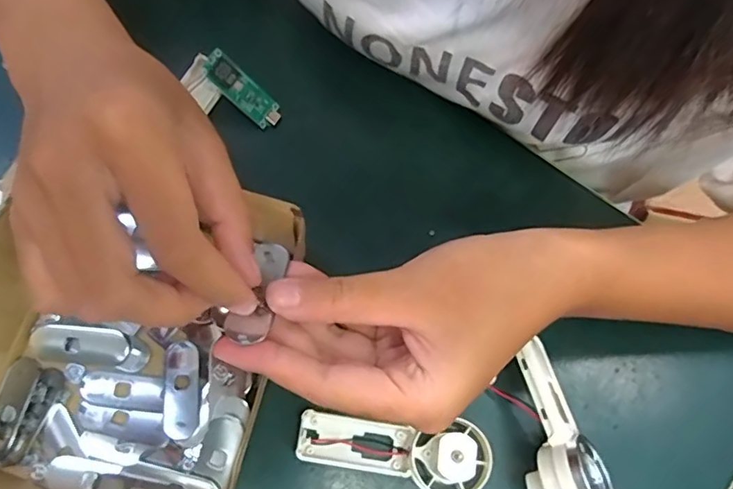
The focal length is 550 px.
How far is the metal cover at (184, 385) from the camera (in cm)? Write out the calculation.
Edges: (184, 340), (182, 442)
Physical span ≈ 5.2 cm
Span in the image = √((184 - 182)² + (442 - 340)²) = 102 px
Depth = focal length · physical span / span in the image = 550 · 5.2 / 102 = 28.0 cm
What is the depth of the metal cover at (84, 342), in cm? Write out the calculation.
Edges: (28, 342), (130, 348)
Physical span ≈ 5.4 cm
Span in the image = √((130 - 28)² + (348 - 342)²) = 102 px
Depth = focal length · physical span / span in the image = 550 · 5.4 / 102 = 29.1 cm
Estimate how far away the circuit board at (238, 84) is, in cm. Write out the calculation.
Edges: (206, 58), (277, 124)
Physical span ≈ 5.7 cm
Span in the image = √((277 - 206)² + (124 - 58)²) = 97 px
Depth = focal length · physical span / span in the image = 550 · 5.7 / 97 = 32.3 cm
